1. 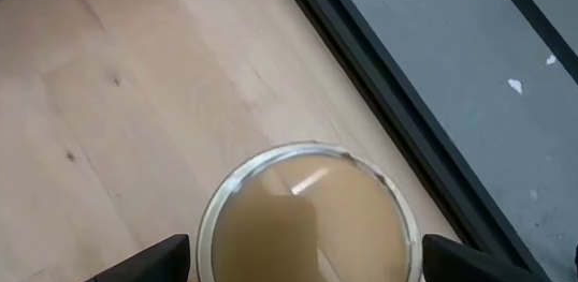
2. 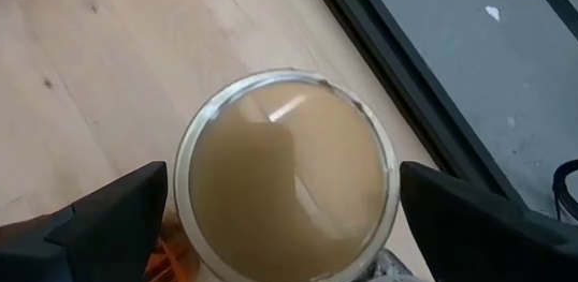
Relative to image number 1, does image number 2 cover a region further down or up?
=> down
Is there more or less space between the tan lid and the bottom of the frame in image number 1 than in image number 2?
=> less
